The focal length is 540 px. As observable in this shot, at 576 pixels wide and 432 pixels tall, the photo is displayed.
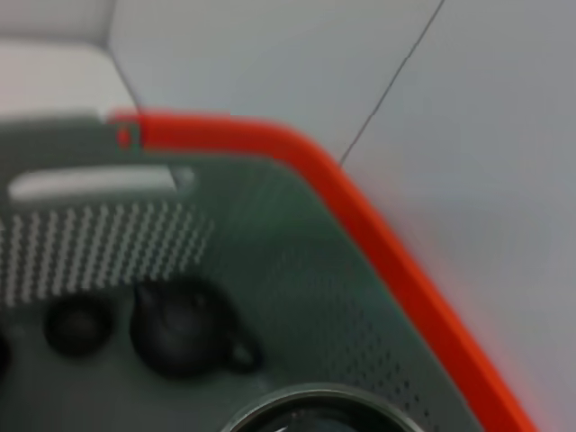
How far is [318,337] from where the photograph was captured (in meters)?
0.407

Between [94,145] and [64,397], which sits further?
[64,397]

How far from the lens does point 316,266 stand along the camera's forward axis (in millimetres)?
396

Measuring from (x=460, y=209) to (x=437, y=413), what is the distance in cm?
12.1

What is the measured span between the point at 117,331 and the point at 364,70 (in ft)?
0.882

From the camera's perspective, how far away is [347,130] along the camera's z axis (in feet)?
1.302

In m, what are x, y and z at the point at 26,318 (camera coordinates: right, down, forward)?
(-0.196, 0.073, 0.406)

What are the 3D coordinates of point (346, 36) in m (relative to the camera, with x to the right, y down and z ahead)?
(0.037, -0.129, 0.387)

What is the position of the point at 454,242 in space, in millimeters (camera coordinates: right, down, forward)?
(100, 15, 339)

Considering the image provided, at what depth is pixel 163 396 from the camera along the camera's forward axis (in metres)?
0.411

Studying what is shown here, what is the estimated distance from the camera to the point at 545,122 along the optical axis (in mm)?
289

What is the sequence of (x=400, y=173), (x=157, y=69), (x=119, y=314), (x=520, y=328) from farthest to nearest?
(x=157, y=69)
(x=119, y=314)
(x=400, y=173)
(x=520, y=328)

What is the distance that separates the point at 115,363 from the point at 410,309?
8.92 inches

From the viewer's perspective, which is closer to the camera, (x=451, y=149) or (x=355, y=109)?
(x=451, y=149)

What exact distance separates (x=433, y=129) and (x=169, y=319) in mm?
231

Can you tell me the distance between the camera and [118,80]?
0.670 meters

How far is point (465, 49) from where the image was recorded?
0.317 m

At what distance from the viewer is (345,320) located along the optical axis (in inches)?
14.96

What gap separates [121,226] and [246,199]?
0.303 ft

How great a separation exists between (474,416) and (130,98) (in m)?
0.523

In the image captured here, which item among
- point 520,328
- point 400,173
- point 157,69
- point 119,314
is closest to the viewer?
point 520,328

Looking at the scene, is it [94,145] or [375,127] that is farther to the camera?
[375,127]

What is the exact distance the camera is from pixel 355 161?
0.395 m
